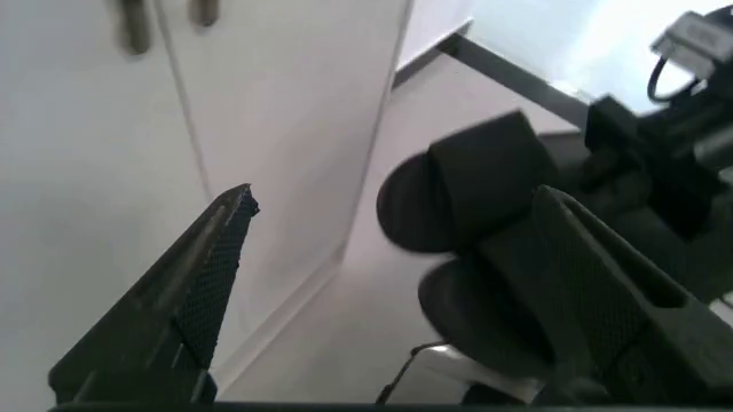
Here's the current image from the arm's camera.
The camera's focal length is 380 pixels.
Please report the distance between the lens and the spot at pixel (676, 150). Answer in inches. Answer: 9.6
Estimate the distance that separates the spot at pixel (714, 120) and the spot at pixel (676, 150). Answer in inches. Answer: 1.0
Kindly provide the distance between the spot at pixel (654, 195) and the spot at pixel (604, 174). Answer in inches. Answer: 1.5
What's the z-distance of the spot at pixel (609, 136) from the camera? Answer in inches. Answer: 10.8
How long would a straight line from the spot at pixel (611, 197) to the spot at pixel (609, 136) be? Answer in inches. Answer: 1.9
